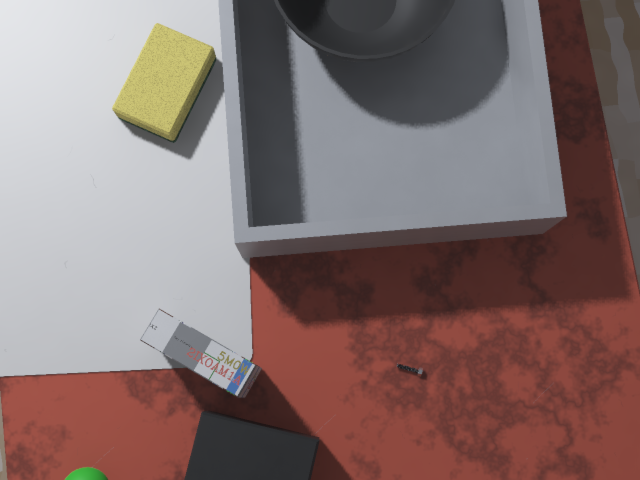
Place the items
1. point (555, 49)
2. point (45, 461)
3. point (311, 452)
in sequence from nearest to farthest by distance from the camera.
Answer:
point (311, 452) < point (45, 461) < point (555, 49)

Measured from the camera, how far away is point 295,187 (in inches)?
30.47

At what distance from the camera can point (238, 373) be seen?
26.53 inches

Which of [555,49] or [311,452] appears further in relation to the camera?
[555,49]

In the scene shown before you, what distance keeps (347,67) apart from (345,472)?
1.148 feet

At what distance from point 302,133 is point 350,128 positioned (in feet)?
0.139

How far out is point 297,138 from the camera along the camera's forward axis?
78.2cm

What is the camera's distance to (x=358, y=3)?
80.0 centimetres

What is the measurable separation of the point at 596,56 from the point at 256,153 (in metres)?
1.029

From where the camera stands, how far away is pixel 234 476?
682 mm

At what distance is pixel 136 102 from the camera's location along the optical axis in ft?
2.502

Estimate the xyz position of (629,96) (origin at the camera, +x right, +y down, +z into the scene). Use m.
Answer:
(0.553, -0.257, 1.596)

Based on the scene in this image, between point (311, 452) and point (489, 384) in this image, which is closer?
point (311, 452)

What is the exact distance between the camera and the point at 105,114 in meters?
0.788

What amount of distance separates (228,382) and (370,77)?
0.987 feet

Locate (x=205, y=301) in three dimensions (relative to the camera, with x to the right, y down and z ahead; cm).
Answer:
(-9.7, 5.2, 75.9)

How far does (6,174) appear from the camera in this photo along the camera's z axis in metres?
0.778
